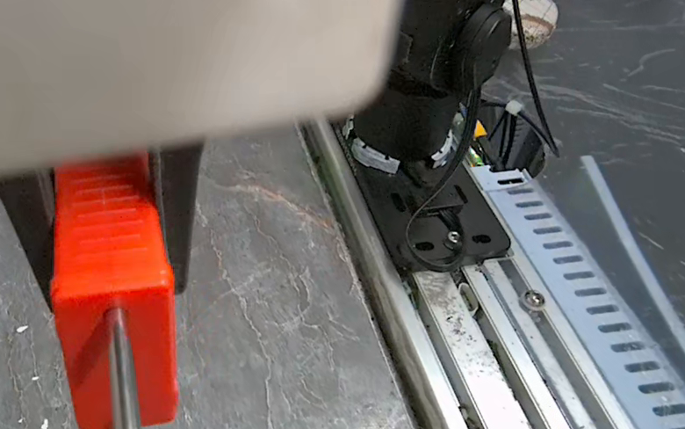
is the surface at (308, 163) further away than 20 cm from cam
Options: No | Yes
Yes
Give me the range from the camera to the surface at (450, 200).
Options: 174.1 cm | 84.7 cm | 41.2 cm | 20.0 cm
41.2 cm
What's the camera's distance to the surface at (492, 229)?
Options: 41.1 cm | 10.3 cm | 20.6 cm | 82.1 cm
41.1 cm
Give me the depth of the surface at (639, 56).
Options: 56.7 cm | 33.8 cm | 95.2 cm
56.7 cm
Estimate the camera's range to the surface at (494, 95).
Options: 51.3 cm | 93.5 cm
51.3 cm
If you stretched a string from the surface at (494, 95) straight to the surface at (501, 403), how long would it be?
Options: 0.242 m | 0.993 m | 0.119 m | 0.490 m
0.242 m
